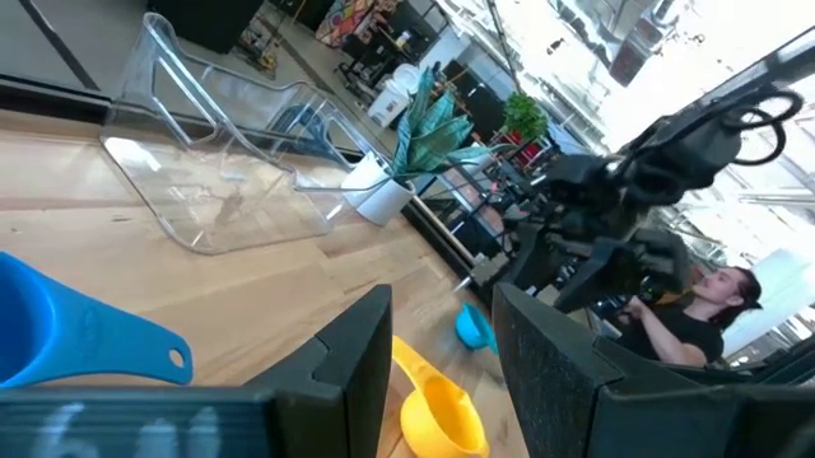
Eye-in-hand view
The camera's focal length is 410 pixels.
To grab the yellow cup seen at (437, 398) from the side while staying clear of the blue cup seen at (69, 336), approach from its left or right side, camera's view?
right
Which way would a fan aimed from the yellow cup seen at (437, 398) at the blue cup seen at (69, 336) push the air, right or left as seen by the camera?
left
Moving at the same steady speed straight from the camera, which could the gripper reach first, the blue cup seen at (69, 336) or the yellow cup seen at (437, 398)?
the blue cup
